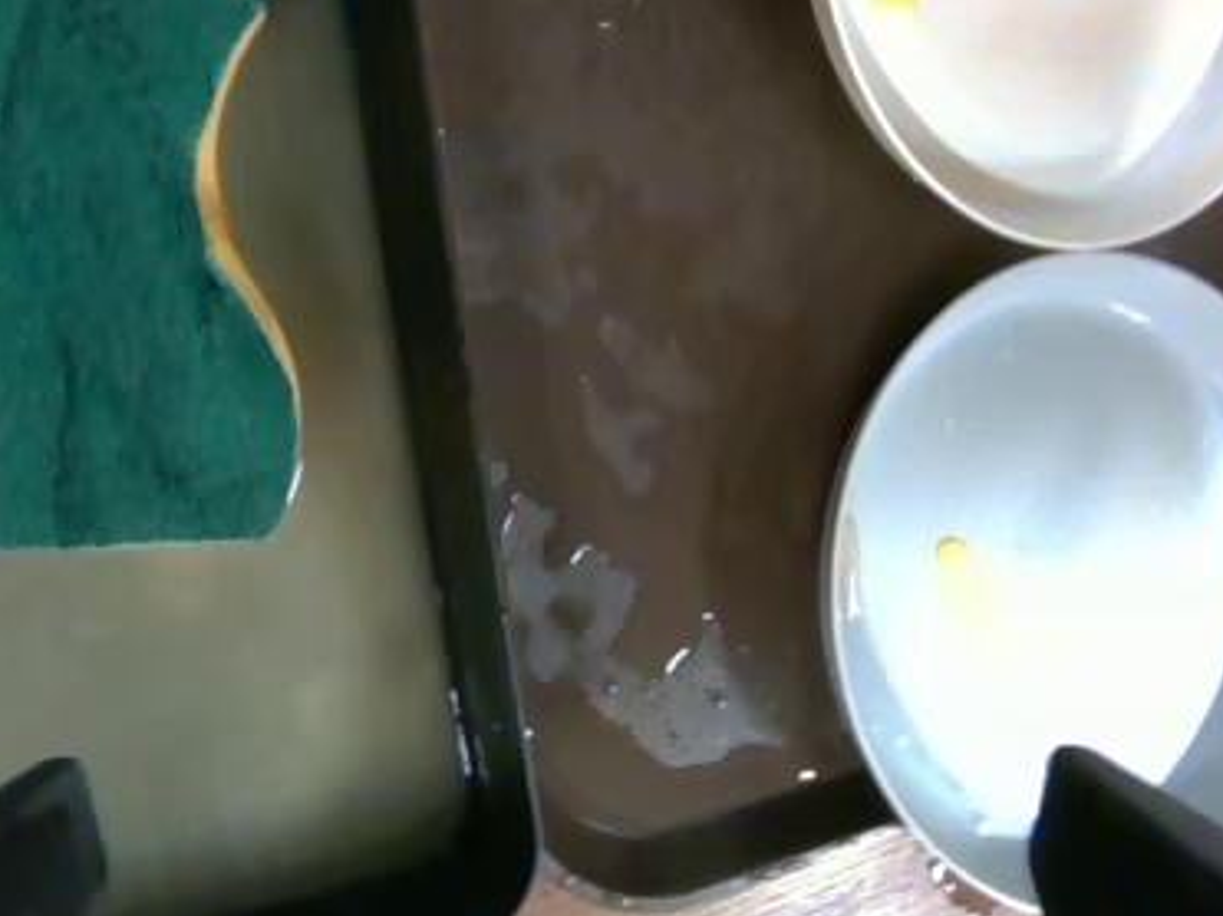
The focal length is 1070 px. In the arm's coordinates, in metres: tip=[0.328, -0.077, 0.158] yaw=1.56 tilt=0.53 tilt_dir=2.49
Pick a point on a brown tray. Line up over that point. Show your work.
Brown tray: pixel (713, 261)
Going straight down, the gripper lands at: (335, 546)
Error right in the picture ≈ 0.097 m
Error up in the picture ≈ 0.072 m
Picture right, in the arm's axes = (cos(yaw), sin(yaw)) = (cos(1.56), sin(1.56)) = (0.011, 1.000)
Picture up, in the arm's axes = (-sin(yaw), cos(yaw)) = (-1.000, 0.011)
Move = error right * picture right + error up * picture up = 0.097 * (0.011, 1.000) + 0.072 * (-1.000, 0.011) = (-0.071, 0.098) m
Target = tip + move = (0.328, -0.077) + (-0.071, 0.098) = (0.257, 0.021) m
Distance to move = sqrt((-0.071)^2 + 0.098^2) = 0.121 m
Lined up before moving (within 0.02 m)? 0.121 >= 0.02, so no
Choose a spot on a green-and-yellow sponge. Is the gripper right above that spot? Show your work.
Green-and-yellow sponge: pixel (37, 54)
Going straight down, the gripper lands at: (335, 546)
Error right in the picture ≈ -0.060 m
Error up in the picture ≈ 0.099 m
Picture right, in the arm's axes = (cos(yaw), sin(yaw)) = (cos(1.56), sin(1.56)) = (0.011, 1.000)
Picture up, in the arm's axes = (-sin(yaw), cos(yaw)) = (-1.000, 0.011)
Move = error right * picture right + error up * picture up = -0.060 * (0.011, 1.000) + 0.099 * (-1.000, 0.011) = (-0.100, -0.059) m
Target = tip + move = (0.328, -0.077) + (-0.100, -0.059) = (0.228, -0.136) m
Distance to move = sqrt((-0.100)^2 + (-0.059)^2) = 0.116 m
Lined up (within 0.02 m)? 0.116 >= 0.02, so no
